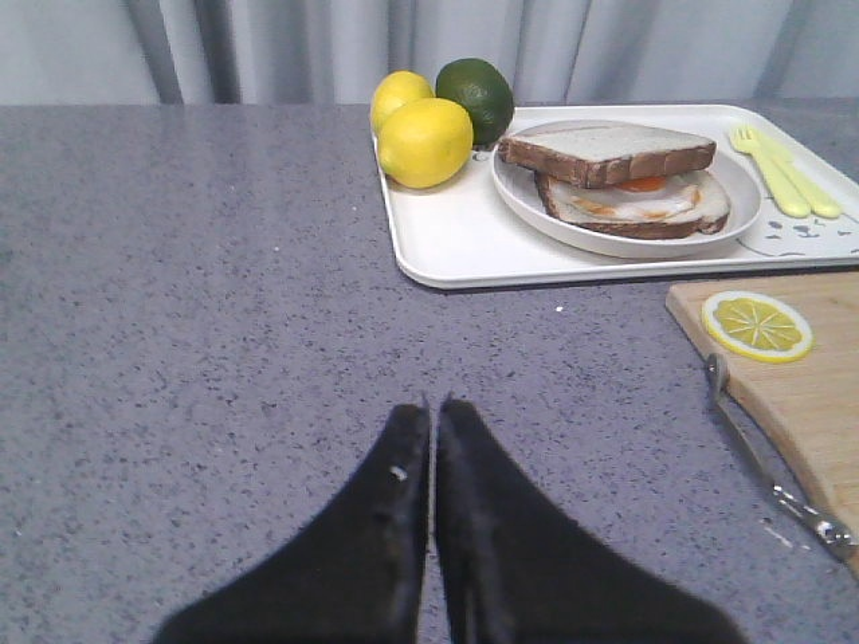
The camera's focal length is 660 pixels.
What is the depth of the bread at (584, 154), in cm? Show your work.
True size: about 15.2 cm
Opposite edges: (498, 154), (713, 154)
Size in the image = 713 - 498 = 215 px
Depth = focal length * true size / size in the image = 660 * 15.2 / 215 = 46.7 cm
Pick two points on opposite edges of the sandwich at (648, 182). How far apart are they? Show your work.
True size: about 15.3 cm
Opposite edges: (524, 167), (725, 192)
Size in the image = sqrt((725 - 524)^2 + (192 - 167)^2) = 203 px
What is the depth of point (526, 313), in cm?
40.5
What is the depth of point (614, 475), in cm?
30.9
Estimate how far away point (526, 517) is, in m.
0.079
